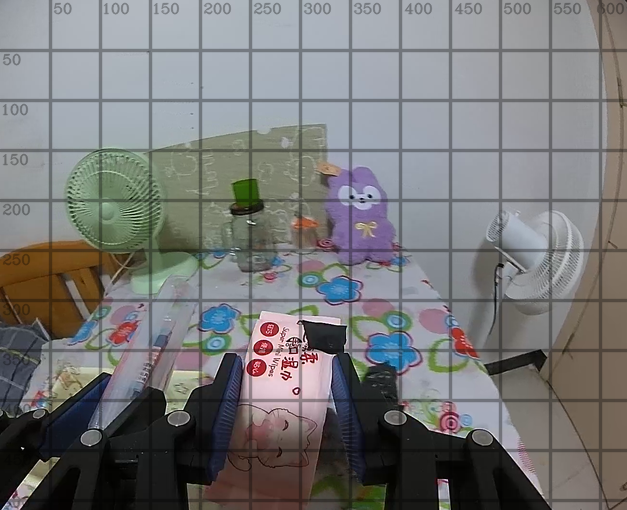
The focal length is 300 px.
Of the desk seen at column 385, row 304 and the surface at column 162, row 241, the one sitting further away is the surface at column 162, row 241.
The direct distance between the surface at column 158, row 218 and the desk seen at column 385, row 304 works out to 0.435 m.
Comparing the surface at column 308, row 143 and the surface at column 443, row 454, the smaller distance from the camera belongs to the surface at column 443, row 454.
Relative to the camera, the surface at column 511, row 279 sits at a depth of 0.662 m.
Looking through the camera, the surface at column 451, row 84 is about 0.590 m away.
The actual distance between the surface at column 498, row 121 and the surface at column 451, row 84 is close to 0.174 m.
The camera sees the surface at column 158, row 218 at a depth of 0.496 m.
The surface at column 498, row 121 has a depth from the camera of 0.631 m.
